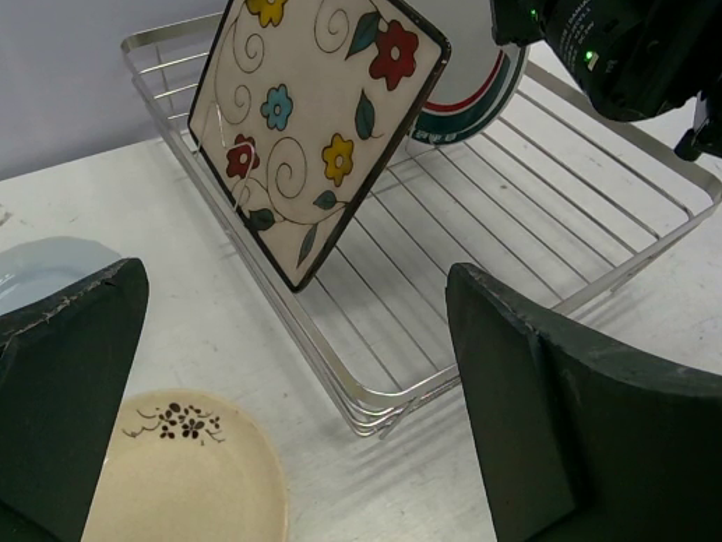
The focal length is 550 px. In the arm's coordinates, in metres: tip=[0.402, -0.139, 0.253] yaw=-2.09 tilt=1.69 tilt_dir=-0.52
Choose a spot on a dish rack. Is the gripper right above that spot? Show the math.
Dish rack: at (548, 222)
Spot straight below the gripper: below the image
Gap right in the image ≈ 0.225 m
Gap up in the image ≈ 0.260 m
Image right, in the arm's axes = (cos(yaw), sin(yaw)) = (cos(-2.09), sin(-2.09)) = (-0.496, -0.868)
Image up, in the arm's axes = (-sin(yaw), cos(yaw)) = (0.868, -0.496)
Move = gap right × image right + gap up × image up = 0.225 × (-0.496, -0.868) + 0.260 × (0.868, -0.496) = (0.114, -0.324) m
Goal = tip + move = (0.402, -0.139) + (0.114, -0.324) = (0.516, -0.463) m
Distance to move = √(0.114² + (-0.324)²) = 0.343 m
Lined up (within 0.02 m)? 0.343 ≥ 0.02, so no
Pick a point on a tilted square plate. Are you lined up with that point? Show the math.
Tilted square plate: at (317, 97)
Spot straight below the gripper: below the image
Gap right in the image ≈ 0.010 m
Gap up in the image ≈ 0.239 m
Image right, in the arm's axes = (cos(yaw), sin(yaw)) = (cos(-2.09), sin(-2.09)) = (-0.496, -0.868)
Image up, in the arm's axes = (-sin(yaw), cos(yaw)) = (0.868, -0.496)
Move = gap right × image right + gap up × image up = 0.010 × (-0.496, -0.868) + 0.239 × (0.868, -0.496) = (0.202, -0.127) m
Goal = tip + move = (0.402, -0.139) + (0.202, -0.127) = (0.604, -0.266) m
Distance to move = √(0.202² + (-0.127)²) = 0.239 m
Lined up (within 0.02 m)? 0.239 ≥ 0.02, so no
